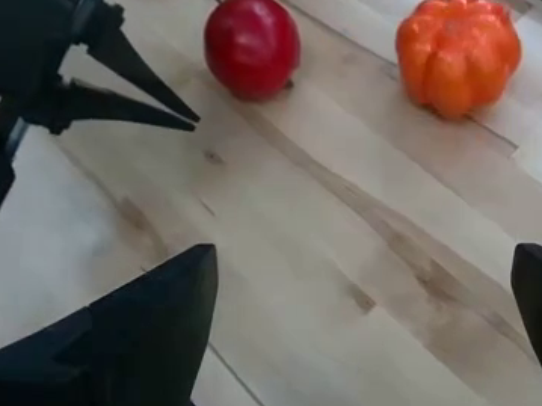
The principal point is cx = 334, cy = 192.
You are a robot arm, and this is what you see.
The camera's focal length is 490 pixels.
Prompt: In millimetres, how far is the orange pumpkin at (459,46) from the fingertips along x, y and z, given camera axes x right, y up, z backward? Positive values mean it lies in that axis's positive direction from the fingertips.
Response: 70, 106, -199

